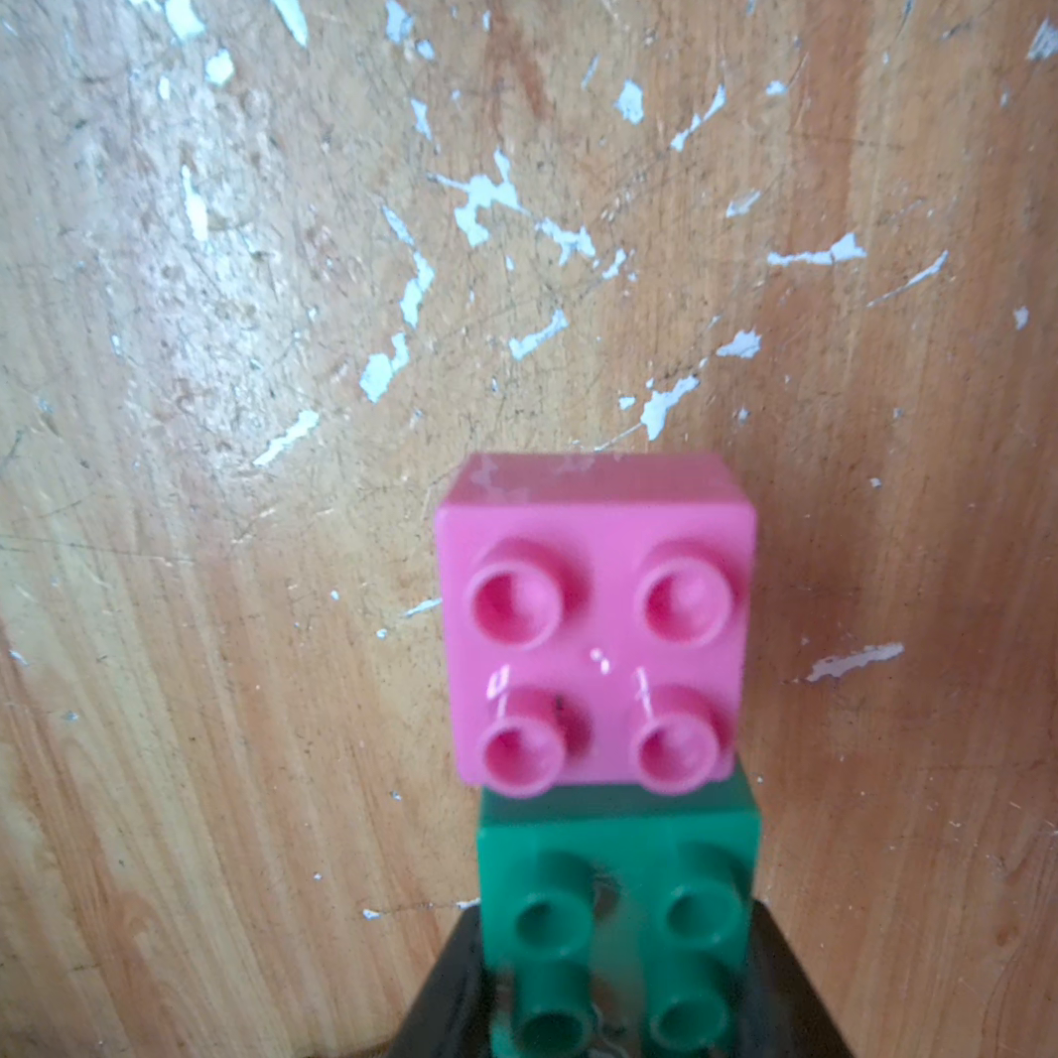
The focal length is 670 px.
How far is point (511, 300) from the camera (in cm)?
14.8
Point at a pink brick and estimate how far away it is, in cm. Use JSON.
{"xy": [592, 555], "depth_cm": 6.7}
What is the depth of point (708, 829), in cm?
7.3
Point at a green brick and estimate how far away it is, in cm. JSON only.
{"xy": [618, 873], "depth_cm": 7.4}
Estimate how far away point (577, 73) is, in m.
0.132
